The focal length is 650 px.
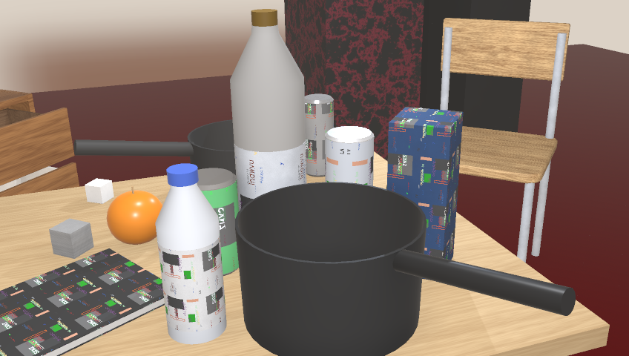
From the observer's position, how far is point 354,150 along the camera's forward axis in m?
0.942

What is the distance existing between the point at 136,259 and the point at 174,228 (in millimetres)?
245

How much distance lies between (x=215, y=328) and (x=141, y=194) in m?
0.267

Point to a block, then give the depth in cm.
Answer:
(71, 238), 83.4 cm

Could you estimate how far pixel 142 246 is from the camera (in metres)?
0.874

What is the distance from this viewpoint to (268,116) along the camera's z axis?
74.0 centimetres

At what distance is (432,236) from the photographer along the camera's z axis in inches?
29.81

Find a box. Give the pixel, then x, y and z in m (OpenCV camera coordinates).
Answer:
(428, 170), at (0.129, -0.009, 0.730)

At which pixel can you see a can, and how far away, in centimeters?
[349,155], 94.5 centimeters

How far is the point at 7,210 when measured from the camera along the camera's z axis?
3.264 ft

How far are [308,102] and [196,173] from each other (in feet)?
1.502

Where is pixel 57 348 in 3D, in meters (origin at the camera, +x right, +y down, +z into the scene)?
(-0.259, 0.172, 0.651)

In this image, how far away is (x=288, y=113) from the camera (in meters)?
0.747

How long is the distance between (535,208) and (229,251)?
90.21 inches

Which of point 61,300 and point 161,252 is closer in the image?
point 161,252

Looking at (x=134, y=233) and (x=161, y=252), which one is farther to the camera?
(x=134, y=233)

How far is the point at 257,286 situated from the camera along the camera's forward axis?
634mm

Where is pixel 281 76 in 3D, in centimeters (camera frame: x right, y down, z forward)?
(-3.7, -11.6, 73.3)

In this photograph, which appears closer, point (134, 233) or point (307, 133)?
point (134, 233)

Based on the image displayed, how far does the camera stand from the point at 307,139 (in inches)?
42.63
